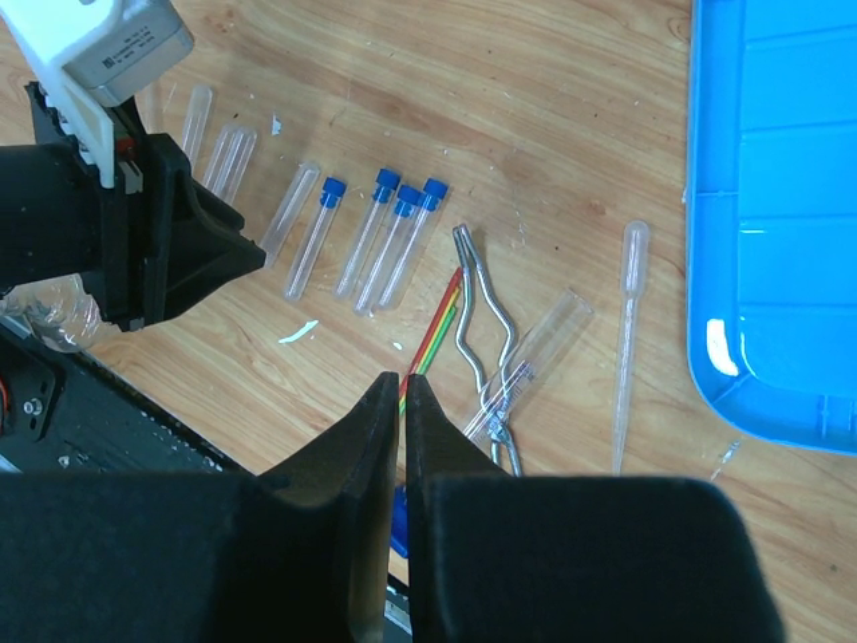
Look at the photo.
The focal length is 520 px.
[request] Which way to the test tube at x=335, y=188 from the tool tip, left or right?
A: right
B: left
[reply] B
[request] gripper pushed 0.5 m where it points... still short of the test tube at x=335, y=188?
A: No
B: Yes
[reply] A
